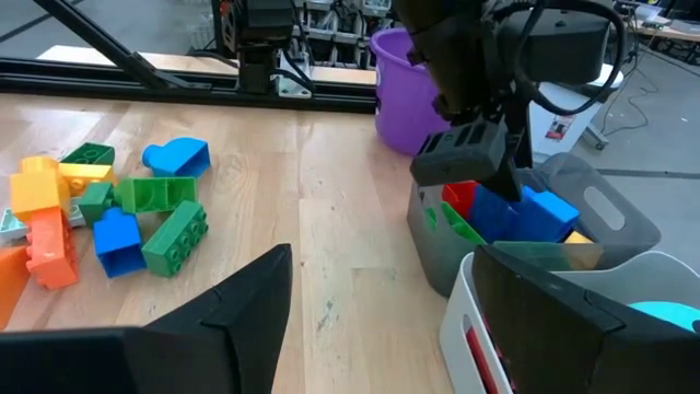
Sweeping across the image from its right edge, which of the orange brick at (51, 264) or the green brick at (176, 239) would the gripper draw level with first?
(1) the orange brick
(2) the green brick
2
If the orange brick at (51, 264) were pushed toward the left edge of the photo, would it get horizontally farther from the green brick at (176, 239)?
(1) yes
(2) no
1
